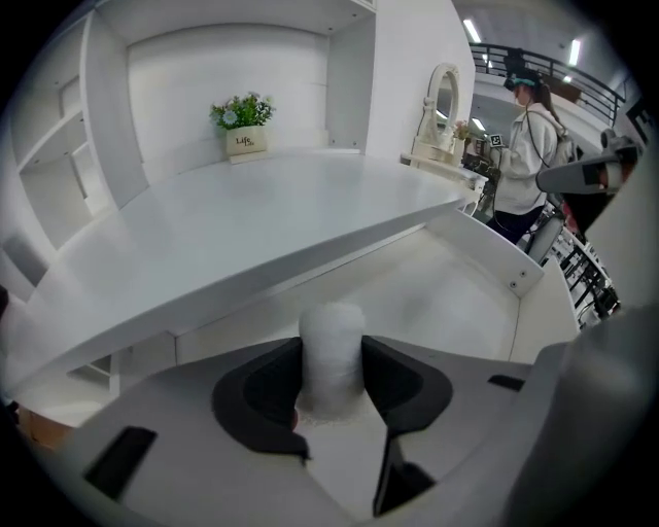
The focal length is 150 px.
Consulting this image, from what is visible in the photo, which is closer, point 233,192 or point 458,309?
point 233,192

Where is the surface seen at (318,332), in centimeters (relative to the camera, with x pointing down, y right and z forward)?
(3.9, -0.6, 8.5)

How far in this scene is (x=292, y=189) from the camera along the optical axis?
0.136 metres

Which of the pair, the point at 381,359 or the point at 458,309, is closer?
the point at 381,359

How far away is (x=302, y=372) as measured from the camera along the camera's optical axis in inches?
3.33

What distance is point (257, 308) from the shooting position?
0.590ft

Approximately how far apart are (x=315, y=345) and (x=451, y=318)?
0.638 ft

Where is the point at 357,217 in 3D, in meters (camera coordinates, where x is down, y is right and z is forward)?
(-0.030, 0.018, 0.095)

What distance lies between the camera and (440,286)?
213 mm

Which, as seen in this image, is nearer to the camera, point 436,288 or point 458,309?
point 458,309

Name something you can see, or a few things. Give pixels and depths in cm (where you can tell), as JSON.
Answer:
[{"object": "drawer floor", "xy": [443, 300], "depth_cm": 19.5}, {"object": "person", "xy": [525, 155]}]

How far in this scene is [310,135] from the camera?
19.94 inches

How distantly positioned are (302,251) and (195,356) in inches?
7.12

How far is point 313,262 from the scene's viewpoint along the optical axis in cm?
7.8

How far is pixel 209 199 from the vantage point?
0.127 m

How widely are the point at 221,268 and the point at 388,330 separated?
0.558 ft

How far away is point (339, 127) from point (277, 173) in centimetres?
49.0

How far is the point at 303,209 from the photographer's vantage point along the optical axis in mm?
102
